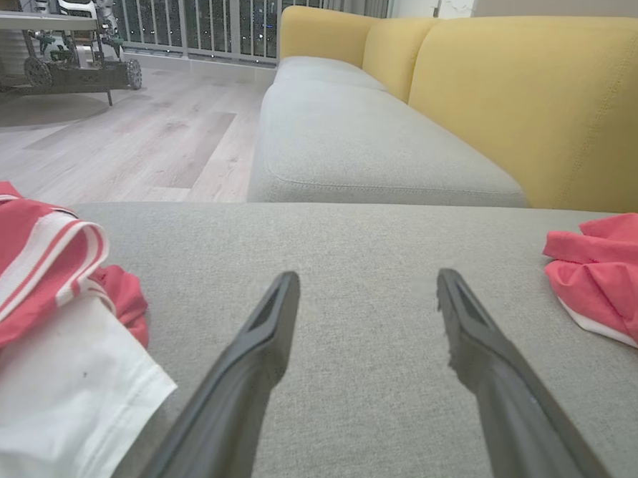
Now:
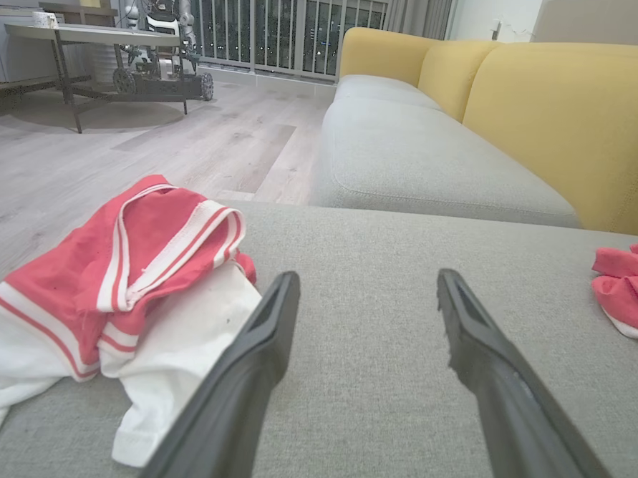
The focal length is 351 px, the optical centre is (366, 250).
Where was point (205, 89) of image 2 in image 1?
[131, 77]
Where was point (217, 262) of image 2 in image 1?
[62, 299]
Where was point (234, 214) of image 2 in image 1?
[92, 228]
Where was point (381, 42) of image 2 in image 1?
[320, 21]
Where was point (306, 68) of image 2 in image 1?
[244, 51]
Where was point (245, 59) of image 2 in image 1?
[177, 43]
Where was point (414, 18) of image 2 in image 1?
out of view
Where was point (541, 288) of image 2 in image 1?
[490, 281]
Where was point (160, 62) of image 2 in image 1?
[77, 49]
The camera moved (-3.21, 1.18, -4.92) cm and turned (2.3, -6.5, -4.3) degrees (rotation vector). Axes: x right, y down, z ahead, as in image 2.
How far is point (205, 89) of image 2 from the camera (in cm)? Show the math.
Match in image 1: (131, 77)
Lens distortion: too large to triangulate
Estimated depth ≈ 273.2 cm
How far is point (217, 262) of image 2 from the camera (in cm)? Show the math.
Match in image 1: (62, 299)
Lens distortion: too large to triangulate
Estimated depth ≈ 22.9 cm
